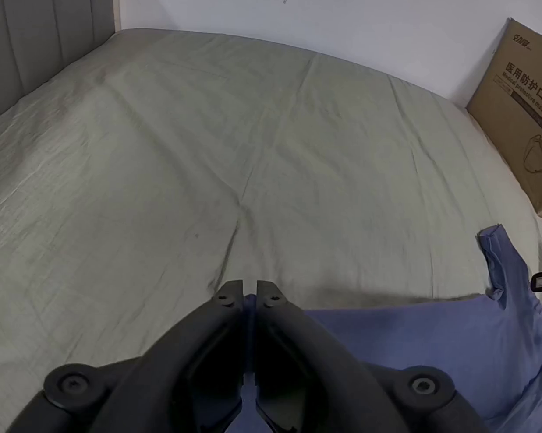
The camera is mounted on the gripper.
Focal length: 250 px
the surface at x=48, y=71 distance to camera (millimetres):
371
more remote of the surface at x=297, y=71 and the surface at x=147, y=286:
surface at x=297, y=71
the surface at x=114, y=149 distance from viewpoint (millimetres):
295
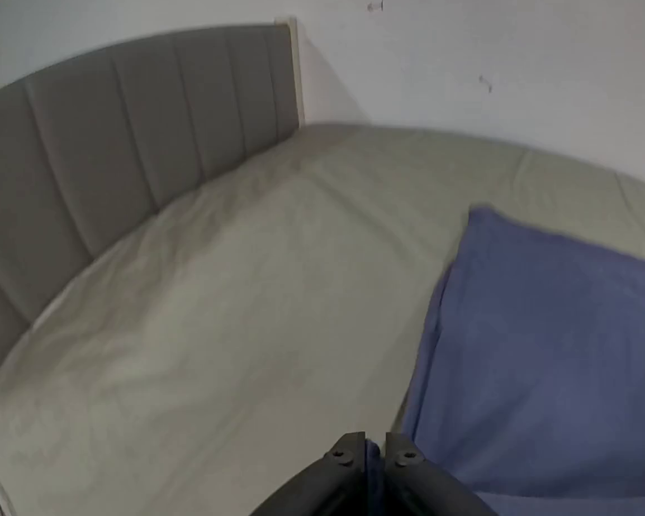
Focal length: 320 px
the surface at x=544, y=286 distance to camera (millimetres):
291
more remote of the surface at x=257, y=235 and the surface at x=148, y=216:
surface at x=148, y=216
the surface at x=285, y=365 distance from viewpoint (millimetres):
267
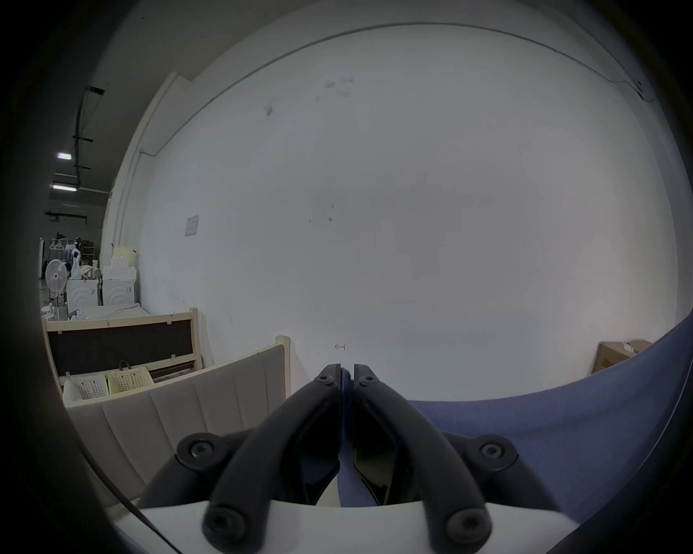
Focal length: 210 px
the surface at x=292, y=342 distance to camera (millimetres):
933
the surface at x=348, y=202 distance from viewpoint (millimetres):
839
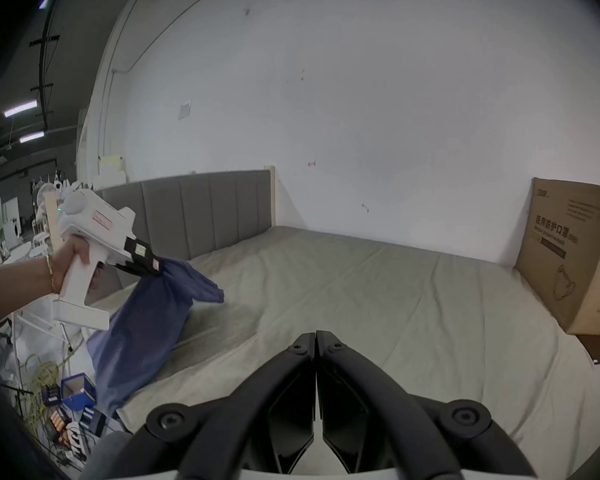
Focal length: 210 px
the surface at x=402, y=177 distance to camera (millimetres):
935
the surface at x=305, y=203 distance from viewpoint (millimetres):
1269
